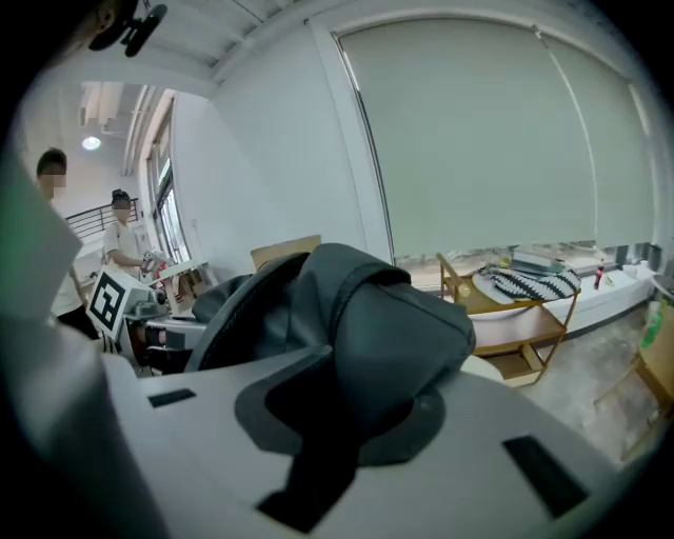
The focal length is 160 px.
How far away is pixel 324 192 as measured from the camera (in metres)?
0.833

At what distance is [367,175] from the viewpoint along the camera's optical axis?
2.354 feet

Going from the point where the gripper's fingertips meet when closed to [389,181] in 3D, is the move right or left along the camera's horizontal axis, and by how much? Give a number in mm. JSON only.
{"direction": "right", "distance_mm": 274}

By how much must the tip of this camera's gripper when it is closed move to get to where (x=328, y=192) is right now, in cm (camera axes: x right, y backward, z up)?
(-6.1, -72.1, 47.9)

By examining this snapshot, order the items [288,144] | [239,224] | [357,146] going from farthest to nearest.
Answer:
[239,224] → [288,144] → [357,146]

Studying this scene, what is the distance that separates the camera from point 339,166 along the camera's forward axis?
0.761m

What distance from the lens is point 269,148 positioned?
843 millimetres

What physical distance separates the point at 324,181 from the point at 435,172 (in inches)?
23.55

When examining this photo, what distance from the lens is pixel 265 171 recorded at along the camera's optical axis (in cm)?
90.6

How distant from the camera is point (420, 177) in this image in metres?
0.721

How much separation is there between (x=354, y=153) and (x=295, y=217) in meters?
0.503

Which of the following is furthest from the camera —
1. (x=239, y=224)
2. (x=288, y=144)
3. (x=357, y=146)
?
(x=239, y=224)

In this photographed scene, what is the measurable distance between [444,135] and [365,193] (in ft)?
1.777

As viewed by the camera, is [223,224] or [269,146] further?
[223,224]

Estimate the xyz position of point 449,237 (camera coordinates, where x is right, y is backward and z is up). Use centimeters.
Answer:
(60.6, -77.6, 17.6)

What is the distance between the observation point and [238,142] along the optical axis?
88.8cm

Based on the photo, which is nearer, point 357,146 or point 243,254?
point 357,146

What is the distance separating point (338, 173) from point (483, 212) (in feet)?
2.686

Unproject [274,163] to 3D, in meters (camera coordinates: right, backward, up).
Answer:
(-0.425, -0.868, 0.678)

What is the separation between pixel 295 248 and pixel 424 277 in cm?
93.1

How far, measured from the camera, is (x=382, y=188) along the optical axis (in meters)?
0.811

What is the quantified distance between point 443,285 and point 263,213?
3.934ft

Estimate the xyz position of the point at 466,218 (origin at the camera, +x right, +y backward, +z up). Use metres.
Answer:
(0.680, -0.707, 0.273)

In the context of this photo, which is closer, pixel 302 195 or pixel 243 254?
pixel 302 195

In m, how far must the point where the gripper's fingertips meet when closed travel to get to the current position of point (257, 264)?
1.180

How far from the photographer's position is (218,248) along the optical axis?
4.422 feet
